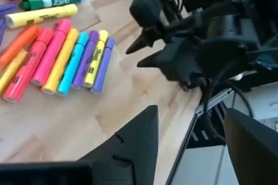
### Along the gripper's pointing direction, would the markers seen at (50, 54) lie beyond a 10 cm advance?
yep

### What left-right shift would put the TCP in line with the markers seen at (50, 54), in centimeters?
left 18.8

